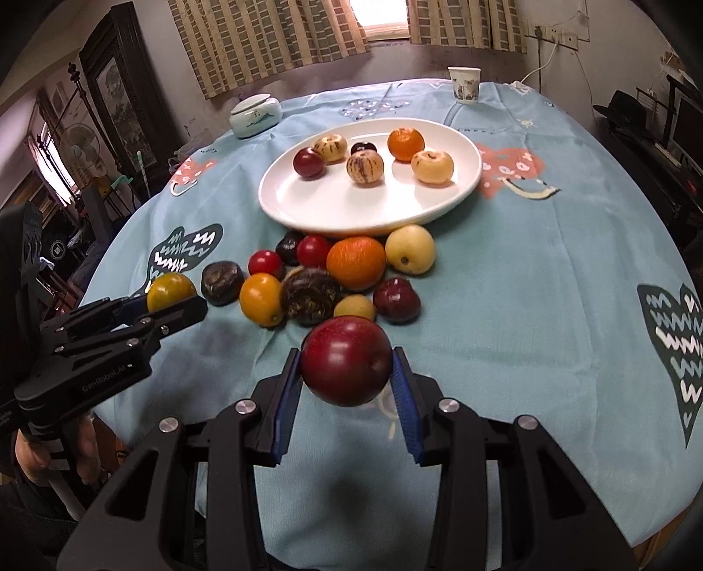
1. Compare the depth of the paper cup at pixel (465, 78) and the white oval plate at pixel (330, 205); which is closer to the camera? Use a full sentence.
Of the paper cup at pixel (465, 78) and the white oval plate at pixel (330, 205), the lower depth value goes to the white oval plate.
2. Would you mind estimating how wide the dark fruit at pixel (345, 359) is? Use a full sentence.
Measured across, the dark fruit at pixel (345, 359) comes to 3.8 centimetres.
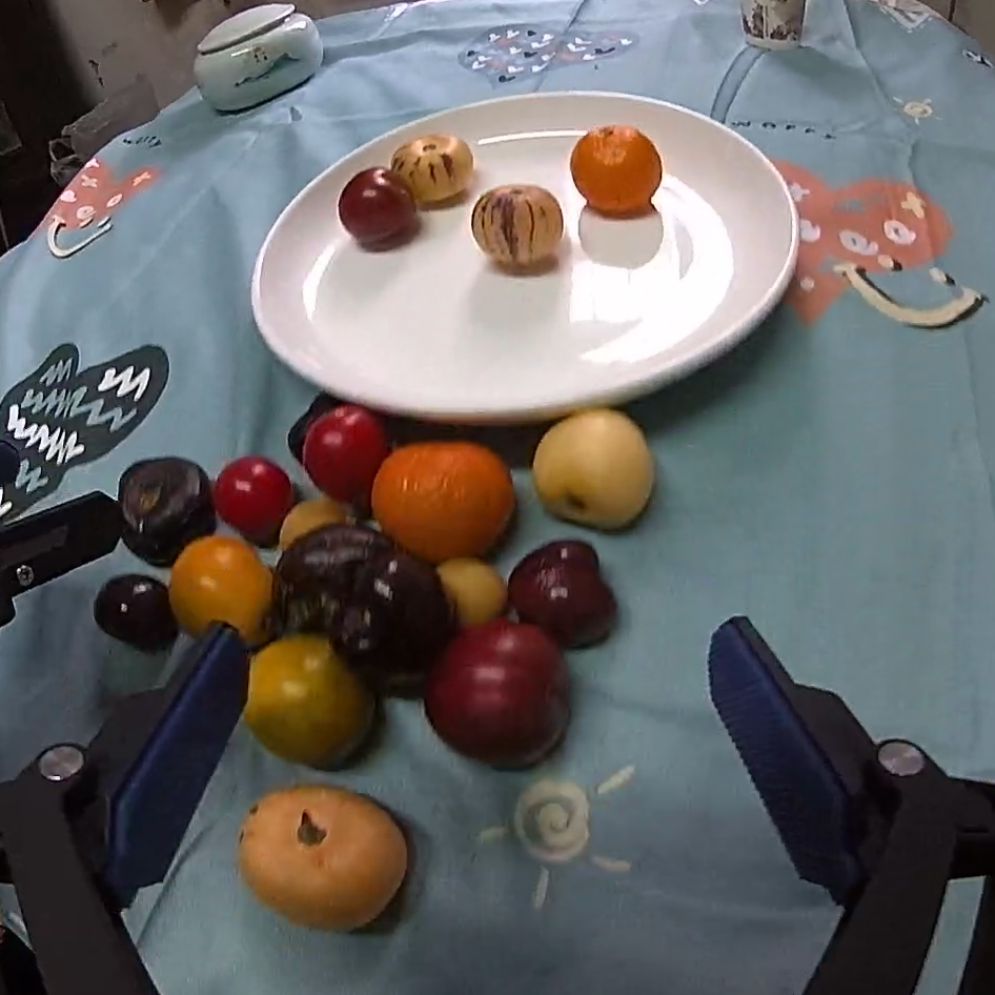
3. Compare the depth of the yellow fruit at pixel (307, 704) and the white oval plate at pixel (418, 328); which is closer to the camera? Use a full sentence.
Of the yellow fruit at pixel (307, 704) and the white oval plate at pixel (418, 328), the lower depth value goes to the yellow fruit.
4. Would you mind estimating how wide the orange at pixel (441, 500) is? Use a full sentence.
Measured across, the orange at pixel (441, 500) comes to 4.5 centimetres.
